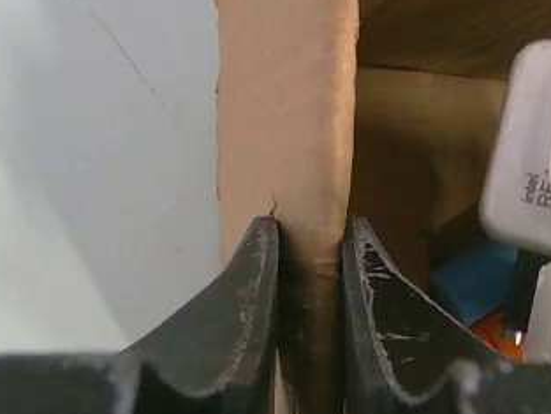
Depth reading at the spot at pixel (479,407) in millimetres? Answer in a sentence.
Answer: The depth at the spot at pixel (479,407) is 37 mm.
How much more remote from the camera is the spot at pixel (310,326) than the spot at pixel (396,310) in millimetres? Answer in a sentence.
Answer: The depth of the spot at pixel (310,326) exceeds that of the spot at pixel (396,310) by 33 mm.
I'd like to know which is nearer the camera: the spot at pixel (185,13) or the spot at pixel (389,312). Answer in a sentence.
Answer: Looking at the spot at pixel (185,13) and the spot at pixel (389,312), the camera sits closer to the spot at pixel (389,312).
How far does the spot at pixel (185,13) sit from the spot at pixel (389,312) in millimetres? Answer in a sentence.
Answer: The distance of the spot at pixel (389,312) from the spot at pixel (185,13) is about 221 mm.
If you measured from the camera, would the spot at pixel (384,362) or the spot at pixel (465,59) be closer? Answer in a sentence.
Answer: Weighing the spot at pixel (384,362) against the spot at pixel (465,59) for camera distance, the nearer is the spot at pixel (384,362).
